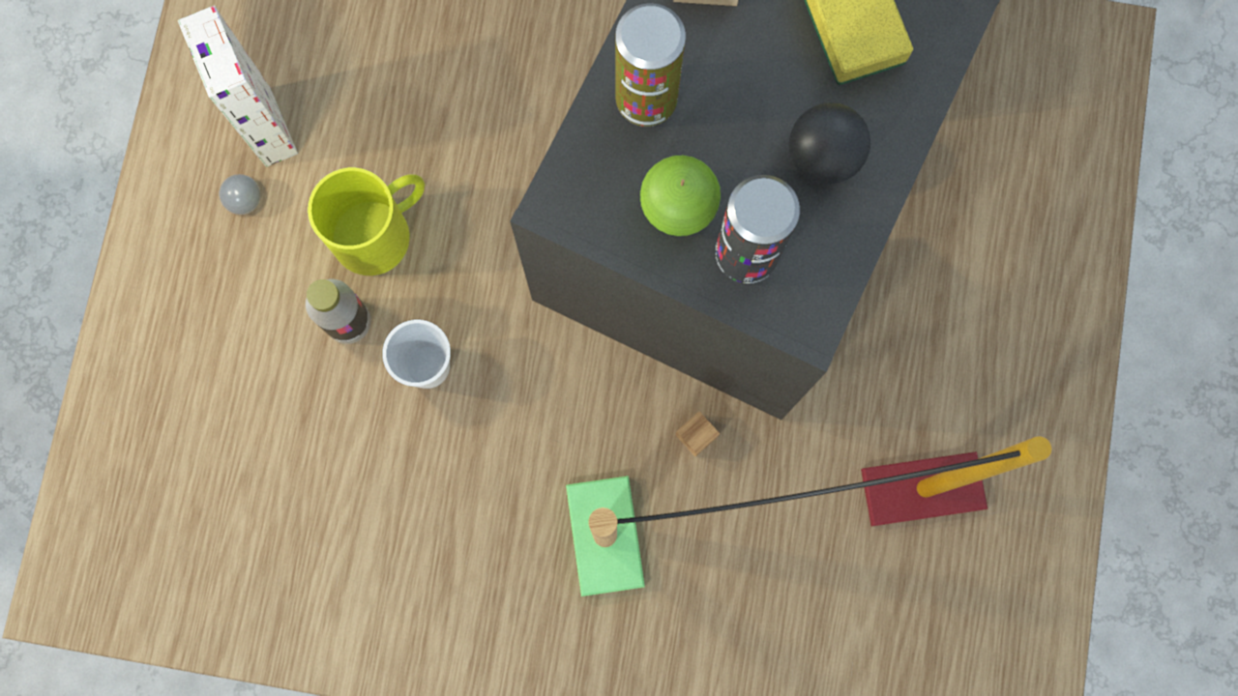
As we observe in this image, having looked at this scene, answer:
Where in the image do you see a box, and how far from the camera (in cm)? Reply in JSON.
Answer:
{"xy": [237, 86], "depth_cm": 124.4}

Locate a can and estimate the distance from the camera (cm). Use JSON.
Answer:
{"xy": [756, 228], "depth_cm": 97.8}

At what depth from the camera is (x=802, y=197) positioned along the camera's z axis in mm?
1122

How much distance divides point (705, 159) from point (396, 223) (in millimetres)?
372

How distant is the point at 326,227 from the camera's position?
1.388m

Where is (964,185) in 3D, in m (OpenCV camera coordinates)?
(0.376, -0.177, 1.441)

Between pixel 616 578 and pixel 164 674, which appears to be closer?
pixel 616 578

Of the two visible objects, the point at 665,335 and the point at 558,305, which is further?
the point at 558,305

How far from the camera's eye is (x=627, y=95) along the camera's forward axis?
3.529 ft

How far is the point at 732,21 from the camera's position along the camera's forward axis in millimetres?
1151

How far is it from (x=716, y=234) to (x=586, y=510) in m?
0.377

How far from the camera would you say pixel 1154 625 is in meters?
2.206

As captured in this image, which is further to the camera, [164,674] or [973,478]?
[164,674]

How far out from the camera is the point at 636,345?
4.519 ft

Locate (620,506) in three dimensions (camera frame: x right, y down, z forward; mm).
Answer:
(1, 162, 1361)

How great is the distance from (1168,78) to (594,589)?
1623 mm

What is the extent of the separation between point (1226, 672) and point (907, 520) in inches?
45.26

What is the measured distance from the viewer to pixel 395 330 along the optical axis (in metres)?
1.329

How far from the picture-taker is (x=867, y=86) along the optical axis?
1.141 m
